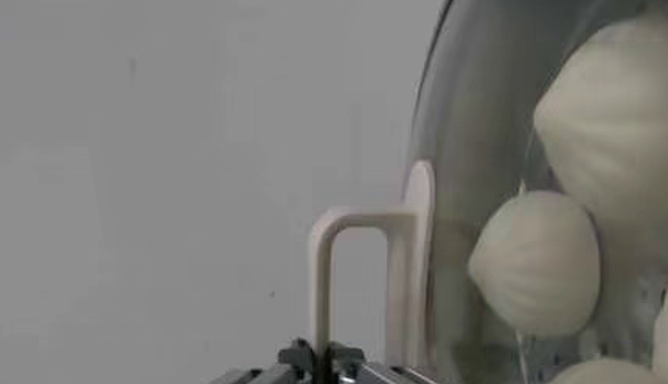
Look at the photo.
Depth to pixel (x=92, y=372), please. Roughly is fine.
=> 49 cm
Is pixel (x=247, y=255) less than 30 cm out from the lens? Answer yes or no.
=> No
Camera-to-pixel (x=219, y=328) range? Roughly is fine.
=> 50 cm
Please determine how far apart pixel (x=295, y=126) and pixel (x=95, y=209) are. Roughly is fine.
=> 21 cm
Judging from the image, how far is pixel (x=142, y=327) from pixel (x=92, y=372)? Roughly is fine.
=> 7 cm
